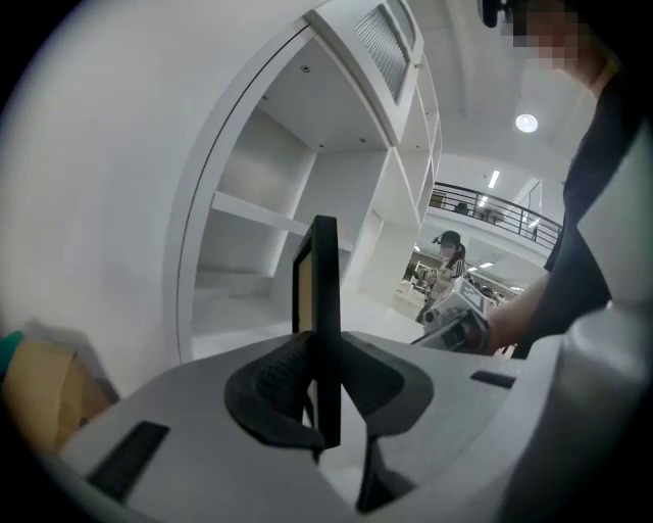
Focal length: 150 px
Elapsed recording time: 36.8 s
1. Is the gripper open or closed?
Closed on a thin, black-edged object
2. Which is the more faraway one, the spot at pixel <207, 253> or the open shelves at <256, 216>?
The spot at pixel <207, 253>.
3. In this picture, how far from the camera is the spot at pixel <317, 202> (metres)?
0.388 m.
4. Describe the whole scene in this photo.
A wide-angle view shows a white shelving unit with empty compartments, with a grey gripper with black fingers in the foreground. A person in dark clothing stands close on the right, and another person in a dark cap is further back. Behind them is a bright indoor space with a railed upper level and ceiling lights.
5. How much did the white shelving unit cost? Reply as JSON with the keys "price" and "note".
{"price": null, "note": "The price can't be told from the photo."}
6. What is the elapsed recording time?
36.8 s
